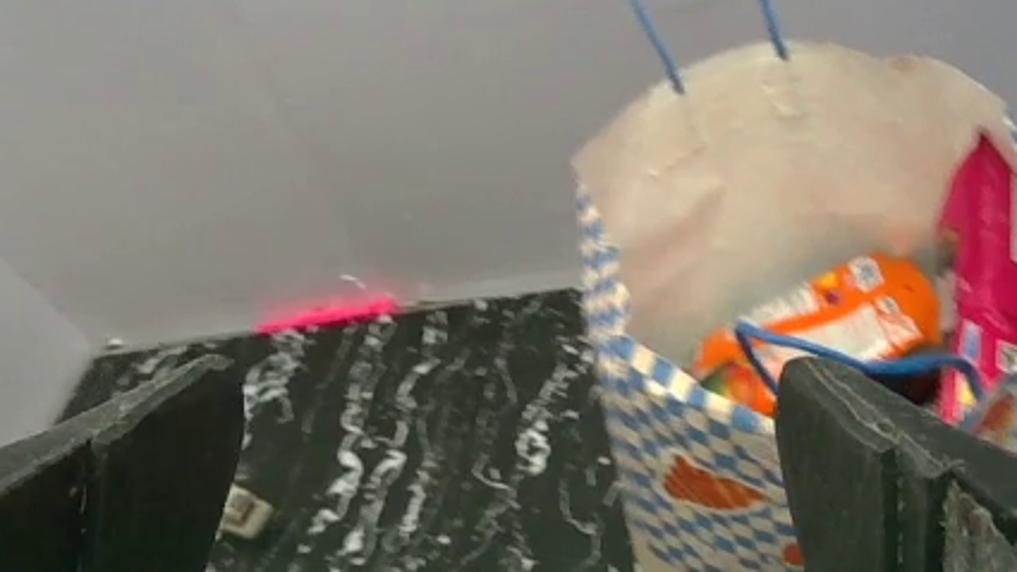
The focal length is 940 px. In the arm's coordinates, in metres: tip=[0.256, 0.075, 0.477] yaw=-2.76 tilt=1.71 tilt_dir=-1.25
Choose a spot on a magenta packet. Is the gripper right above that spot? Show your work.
Magenta packet: pixel (984, 242)
Where the gripper would land: below the image
Error right in the image ≈ 0.149 m
Error up in the image ≈ 0.254 m
Image right, in the arm's axes = (cos(yaw), sin(yaw)) = (cos(-2.76), sin(-2.76)) = (-0.928, -0.372)
Image up, in the arm's axes = (-sin(yaw), cos(yaw)) = (0.372, -0.928)
Move = error right × image right + error up × image up = 0.149 × (-0.928, -0.372) + 0.254 × (0.372, -0.928) = (-0.044, -0.291) m
Target = tip + move = (0.256, 0.075) + (-0.044, -0.291) = (0.212, -0.216) m
Length of the move = √((-0.044)² + (-0.291)²) = 0.294 m
Lined up (within 0.02 m)? 0.294 ≥ 0.02, so no
